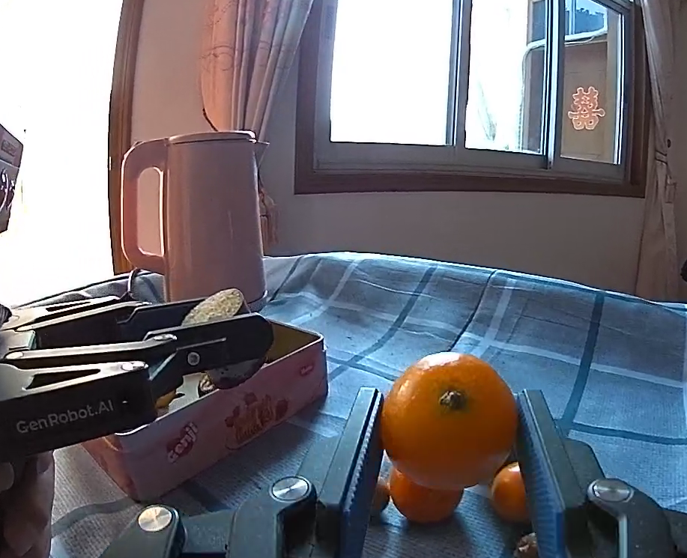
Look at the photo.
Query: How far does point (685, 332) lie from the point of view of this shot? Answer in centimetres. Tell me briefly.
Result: Approximately 36.3 cm.
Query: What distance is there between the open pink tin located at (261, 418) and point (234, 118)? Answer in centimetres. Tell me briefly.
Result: Roughly 98.8 cm in a straight line.
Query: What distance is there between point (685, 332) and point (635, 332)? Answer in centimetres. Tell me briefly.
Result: Around 5.5 cm, point to point.
